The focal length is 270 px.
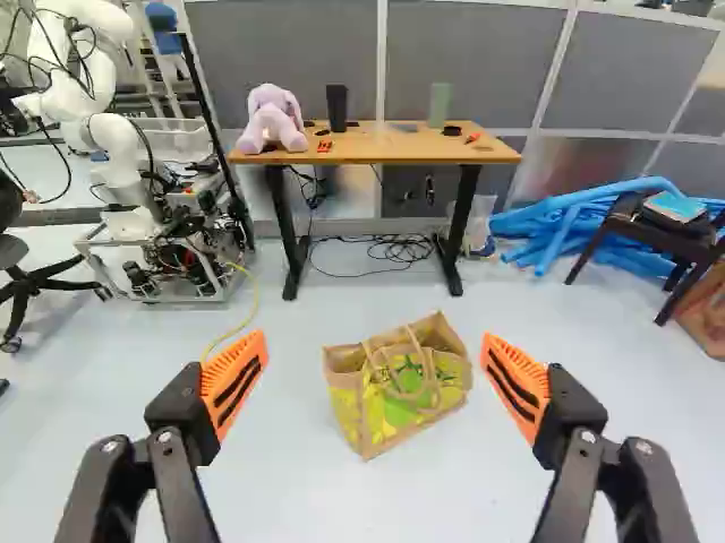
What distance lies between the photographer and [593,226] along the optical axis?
1634mm

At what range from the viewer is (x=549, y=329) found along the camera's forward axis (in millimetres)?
1282

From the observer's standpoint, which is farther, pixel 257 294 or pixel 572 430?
pixel 257 294

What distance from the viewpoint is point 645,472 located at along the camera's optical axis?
0.296ft

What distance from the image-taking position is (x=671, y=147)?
1.565m

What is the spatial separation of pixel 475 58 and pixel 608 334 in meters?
1.429

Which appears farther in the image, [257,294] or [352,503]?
[257,294]

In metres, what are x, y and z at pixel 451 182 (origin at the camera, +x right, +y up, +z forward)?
(0.476, 0.606, 1.651)

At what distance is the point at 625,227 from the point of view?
1.183 m

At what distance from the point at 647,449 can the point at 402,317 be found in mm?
1241

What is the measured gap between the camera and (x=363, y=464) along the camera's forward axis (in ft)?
2.836

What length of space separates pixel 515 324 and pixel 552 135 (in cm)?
107.6

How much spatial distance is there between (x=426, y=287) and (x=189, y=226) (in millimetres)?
1149

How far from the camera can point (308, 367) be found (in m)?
1.120

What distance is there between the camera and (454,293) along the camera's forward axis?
4.696ft

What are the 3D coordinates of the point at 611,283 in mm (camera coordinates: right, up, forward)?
(1352, -9, 1527)

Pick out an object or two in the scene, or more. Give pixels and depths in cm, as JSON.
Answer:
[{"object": "dark cup", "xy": [337, 108], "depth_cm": 109.8}, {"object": "lilac plush toy", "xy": [273, 121], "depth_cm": 93.5}, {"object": "green cup", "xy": [440, 105], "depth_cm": 123.0}, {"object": "table", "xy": [392, 145], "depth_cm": 106.2}, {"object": "pale floor", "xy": [289, 487], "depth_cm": 81.9}]

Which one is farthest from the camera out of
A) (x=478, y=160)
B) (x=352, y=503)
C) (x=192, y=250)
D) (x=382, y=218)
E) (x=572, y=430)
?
(x=382, y=218)
